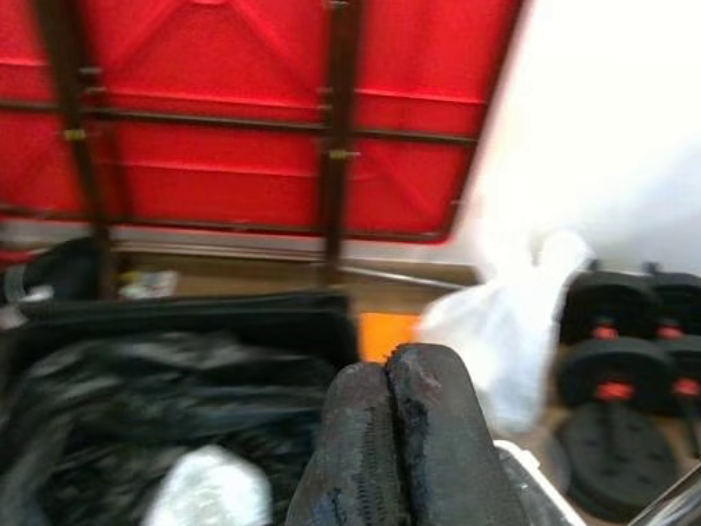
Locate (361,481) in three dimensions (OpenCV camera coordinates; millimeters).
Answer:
(1, 25, 64)

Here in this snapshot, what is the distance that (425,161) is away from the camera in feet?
3.059

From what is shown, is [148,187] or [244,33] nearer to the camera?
[244,33]

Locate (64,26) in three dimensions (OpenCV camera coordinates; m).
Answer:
(-0.361, -0.298, 0.724)

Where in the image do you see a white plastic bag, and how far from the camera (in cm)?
[506,328], 95.3 cm

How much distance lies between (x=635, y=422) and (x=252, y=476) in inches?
26.10

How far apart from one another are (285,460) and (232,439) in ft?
0.274

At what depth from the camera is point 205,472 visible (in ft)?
2.449

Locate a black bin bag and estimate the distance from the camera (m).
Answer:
(120, 411), 0.750 m

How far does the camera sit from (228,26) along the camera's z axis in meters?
0.775

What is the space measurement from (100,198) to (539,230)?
2.680 feet

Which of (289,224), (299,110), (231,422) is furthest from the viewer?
(289,224)

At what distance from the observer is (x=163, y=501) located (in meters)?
0.711

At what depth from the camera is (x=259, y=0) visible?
2.466ft

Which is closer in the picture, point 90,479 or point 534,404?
point 90,479

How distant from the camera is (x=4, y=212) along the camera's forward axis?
0.967 meters

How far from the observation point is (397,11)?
30.47 inches

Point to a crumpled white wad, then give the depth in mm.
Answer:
(203, 514), 718 mm

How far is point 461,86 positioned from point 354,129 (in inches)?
6.80

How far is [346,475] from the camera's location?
0.064 metres
